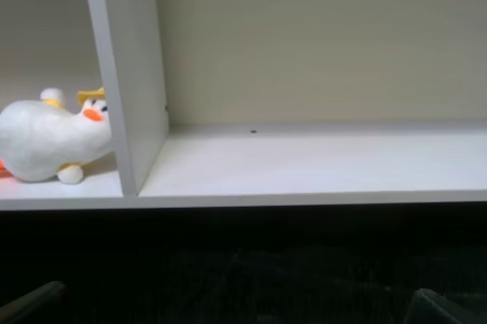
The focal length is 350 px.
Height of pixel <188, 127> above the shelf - 0cm
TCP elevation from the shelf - 9cm
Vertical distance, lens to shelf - 17cm
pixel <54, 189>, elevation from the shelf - 0cm
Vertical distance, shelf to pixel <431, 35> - 11cm
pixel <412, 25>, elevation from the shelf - 12cm
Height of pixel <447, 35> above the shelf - 11cm
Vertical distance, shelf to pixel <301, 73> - 6cm
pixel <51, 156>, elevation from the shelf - 3cm
